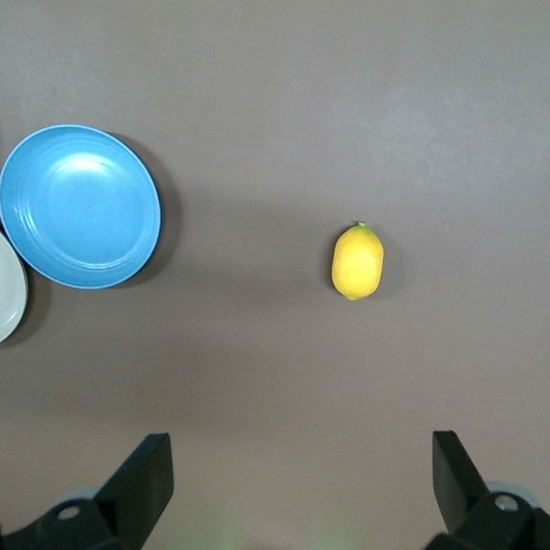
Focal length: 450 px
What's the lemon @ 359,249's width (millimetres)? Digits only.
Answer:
57
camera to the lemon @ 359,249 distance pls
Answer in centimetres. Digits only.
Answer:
50.6
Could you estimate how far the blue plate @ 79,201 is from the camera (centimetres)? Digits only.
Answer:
55.1
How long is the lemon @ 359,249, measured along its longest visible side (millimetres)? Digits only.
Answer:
88
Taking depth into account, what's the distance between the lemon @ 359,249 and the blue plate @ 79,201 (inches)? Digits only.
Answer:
14.0
